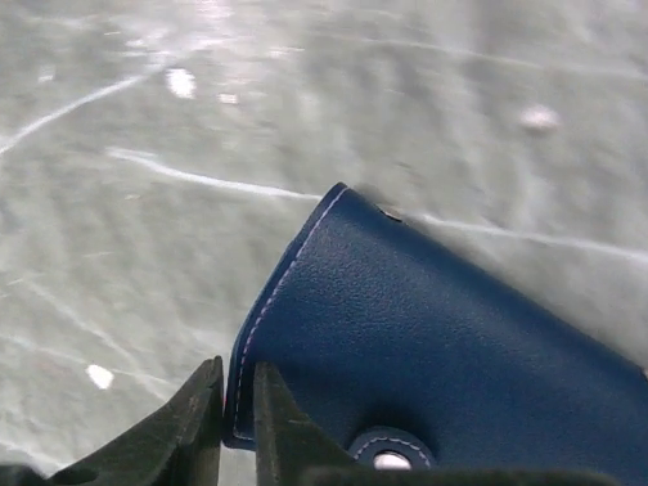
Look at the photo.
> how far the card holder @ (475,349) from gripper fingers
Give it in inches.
Roughly 2.5 inches
